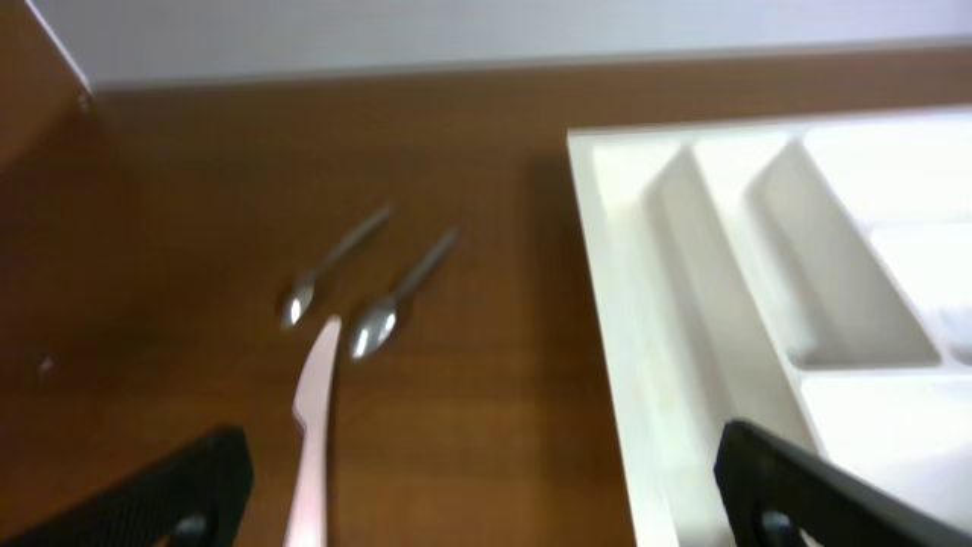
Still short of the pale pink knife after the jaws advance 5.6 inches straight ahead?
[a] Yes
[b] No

[a]

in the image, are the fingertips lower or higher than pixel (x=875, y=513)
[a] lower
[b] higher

[b]

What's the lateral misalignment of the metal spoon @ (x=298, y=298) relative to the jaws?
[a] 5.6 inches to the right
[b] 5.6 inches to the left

[b]

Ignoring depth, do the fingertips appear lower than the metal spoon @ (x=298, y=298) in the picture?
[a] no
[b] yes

[b]

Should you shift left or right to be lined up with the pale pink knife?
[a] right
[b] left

[b]

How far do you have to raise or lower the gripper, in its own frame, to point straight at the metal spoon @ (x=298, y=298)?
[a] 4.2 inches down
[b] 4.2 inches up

[a]

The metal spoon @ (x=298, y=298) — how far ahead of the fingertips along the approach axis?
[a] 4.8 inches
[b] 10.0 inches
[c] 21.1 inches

[b]

